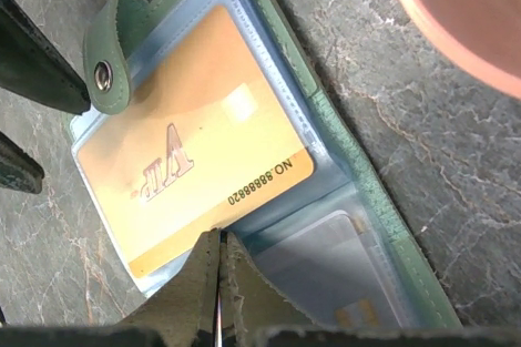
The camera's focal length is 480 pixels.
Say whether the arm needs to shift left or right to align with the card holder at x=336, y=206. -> Pretty sure it's right.
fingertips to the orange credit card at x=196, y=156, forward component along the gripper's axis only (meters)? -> Close to 0.018 meters.
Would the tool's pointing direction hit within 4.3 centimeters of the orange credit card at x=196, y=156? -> Yep
